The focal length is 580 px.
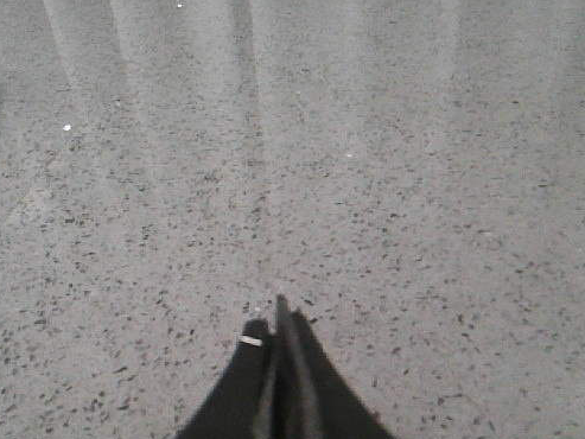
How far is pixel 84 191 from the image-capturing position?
0.867ft

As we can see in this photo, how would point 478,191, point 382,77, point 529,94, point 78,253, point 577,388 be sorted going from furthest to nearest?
point 382,77, point 529,94, point 478,191, point 78,253, point 577,388

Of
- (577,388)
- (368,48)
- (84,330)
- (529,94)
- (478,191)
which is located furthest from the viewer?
(368,48)

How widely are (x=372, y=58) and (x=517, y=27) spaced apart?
11.2 centimetres

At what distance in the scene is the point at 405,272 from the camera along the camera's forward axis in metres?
0.211

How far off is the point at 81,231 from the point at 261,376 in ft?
0.566

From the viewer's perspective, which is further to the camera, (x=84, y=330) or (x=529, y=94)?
(x=529, y=94)

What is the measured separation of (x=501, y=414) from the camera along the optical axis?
163 millimetres

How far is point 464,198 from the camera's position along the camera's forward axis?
24.6 cm

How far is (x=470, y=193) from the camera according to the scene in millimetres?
249

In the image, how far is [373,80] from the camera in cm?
35.1

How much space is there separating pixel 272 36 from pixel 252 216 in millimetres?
230

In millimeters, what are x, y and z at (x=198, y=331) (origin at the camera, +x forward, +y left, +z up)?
(191, 31, -37)

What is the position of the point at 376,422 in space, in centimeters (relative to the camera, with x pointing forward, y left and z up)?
(7.9, -1.1, -2.7)

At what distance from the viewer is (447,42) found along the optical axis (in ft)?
1.303

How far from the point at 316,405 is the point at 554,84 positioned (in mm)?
304

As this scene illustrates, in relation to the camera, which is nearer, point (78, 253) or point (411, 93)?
point (78, 253)

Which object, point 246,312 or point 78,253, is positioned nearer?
point 246,312

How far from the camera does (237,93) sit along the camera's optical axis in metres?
0.348

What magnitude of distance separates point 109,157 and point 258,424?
0.237 meters

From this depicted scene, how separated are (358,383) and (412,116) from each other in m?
0.176

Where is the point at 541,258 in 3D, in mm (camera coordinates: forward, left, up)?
(214, -89, -14)

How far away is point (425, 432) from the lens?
0.523 feet
